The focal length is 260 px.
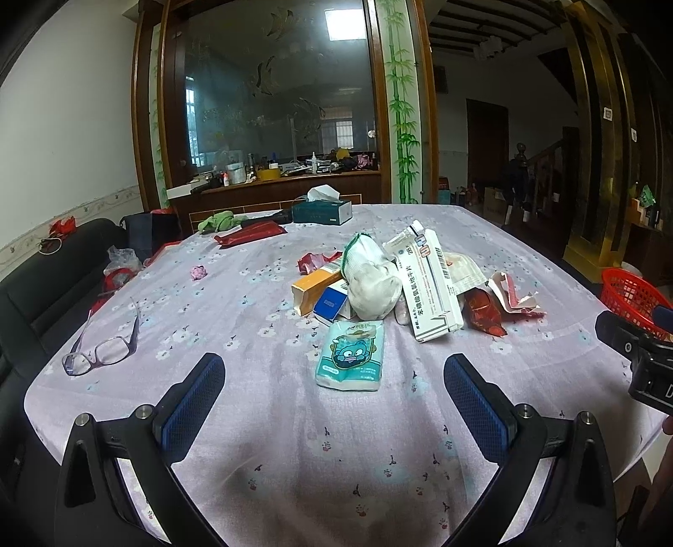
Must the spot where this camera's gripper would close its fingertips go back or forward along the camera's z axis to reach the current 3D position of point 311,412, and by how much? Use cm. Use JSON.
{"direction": "forward", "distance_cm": 5.4}

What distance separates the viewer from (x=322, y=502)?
11.5 cm

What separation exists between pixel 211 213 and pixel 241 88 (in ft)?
2.448

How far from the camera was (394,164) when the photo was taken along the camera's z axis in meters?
1.270

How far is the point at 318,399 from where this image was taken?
0.647 feet

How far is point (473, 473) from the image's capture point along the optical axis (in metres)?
0.117

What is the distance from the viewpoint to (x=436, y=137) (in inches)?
42.20

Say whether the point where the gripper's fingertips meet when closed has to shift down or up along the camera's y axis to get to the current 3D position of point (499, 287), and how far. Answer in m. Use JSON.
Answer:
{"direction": "up", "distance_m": 0.026}

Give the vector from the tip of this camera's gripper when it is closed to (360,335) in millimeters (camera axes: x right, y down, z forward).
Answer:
(24, 17, 107)

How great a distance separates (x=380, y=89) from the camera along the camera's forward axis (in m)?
0.984

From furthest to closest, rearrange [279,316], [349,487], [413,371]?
[279,316] → [413,371] → [349,487]

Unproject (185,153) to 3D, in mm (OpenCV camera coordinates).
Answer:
(-939, -793, 1286)

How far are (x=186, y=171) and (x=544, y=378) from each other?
1.792 metres

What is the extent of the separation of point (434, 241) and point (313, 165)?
3.482 feet

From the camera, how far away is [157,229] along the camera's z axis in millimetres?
1123

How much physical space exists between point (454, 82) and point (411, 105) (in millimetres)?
3874

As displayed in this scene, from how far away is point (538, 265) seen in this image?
0.369 metres

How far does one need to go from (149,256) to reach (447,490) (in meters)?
1.443

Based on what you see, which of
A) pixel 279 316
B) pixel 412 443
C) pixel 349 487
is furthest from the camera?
pixel 279 316

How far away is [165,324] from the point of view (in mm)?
300

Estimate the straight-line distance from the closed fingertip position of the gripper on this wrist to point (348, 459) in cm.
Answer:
8.8

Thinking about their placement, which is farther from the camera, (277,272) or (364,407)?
(277,272)

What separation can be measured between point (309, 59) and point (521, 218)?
120.73 inches

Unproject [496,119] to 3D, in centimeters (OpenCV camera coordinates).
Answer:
(303.1, -301.3, 345.8)

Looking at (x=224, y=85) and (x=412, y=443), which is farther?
(x=224, y=85)

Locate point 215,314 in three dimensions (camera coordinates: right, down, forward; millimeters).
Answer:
(-160, 46, 321)

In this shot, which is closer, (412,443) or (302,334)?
(412,443)
